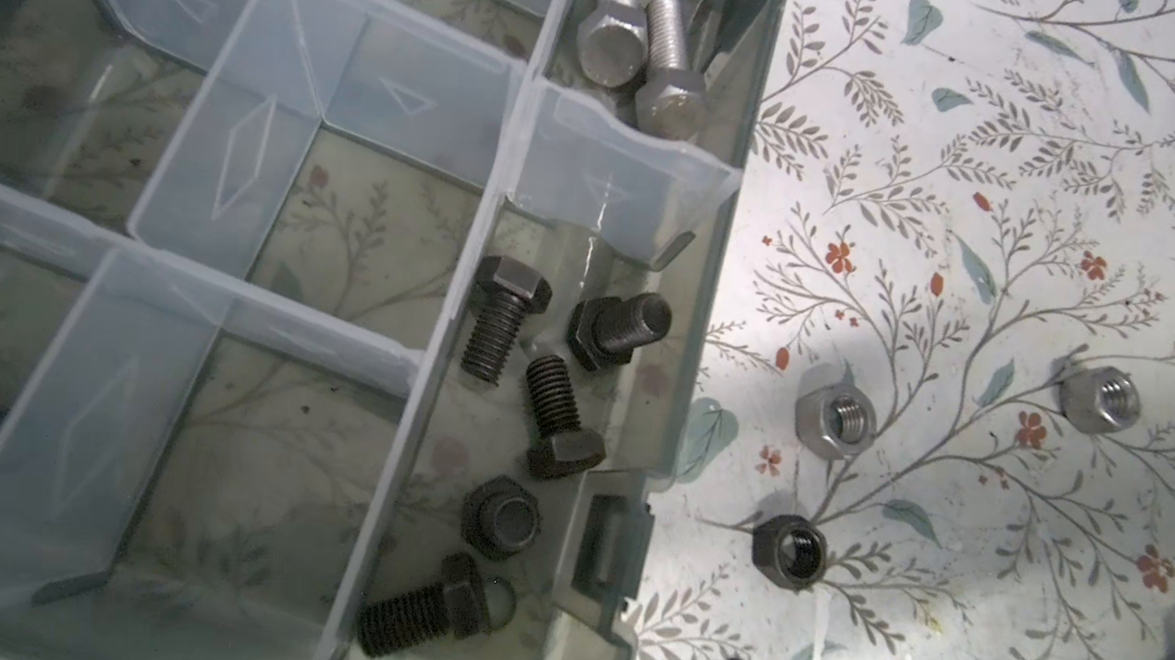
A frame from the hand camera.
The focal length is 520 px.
Is the left half of the image free of the part of the translucent grey-green plastic organiser box at (314, 58)?
no
To move the view from the black screw at (518, 293) over to the black hex nut at (788, 544), should the camera pan right or left?
right
In the picture, if the black hex nut at (788, 544) slid a little to the left, would the sideways gap between the black hex nut at (788, 544) and the black screw at (518, 293) widen?
no
